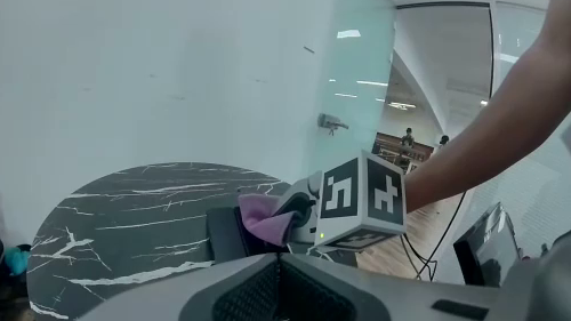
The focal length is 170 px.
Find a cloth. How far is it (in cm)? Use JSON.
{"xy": [257, 208], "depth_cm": 27.4}
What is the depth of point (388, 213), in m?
0.131
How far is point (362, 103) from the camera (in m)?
1.272
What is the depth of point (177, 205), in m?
0.422
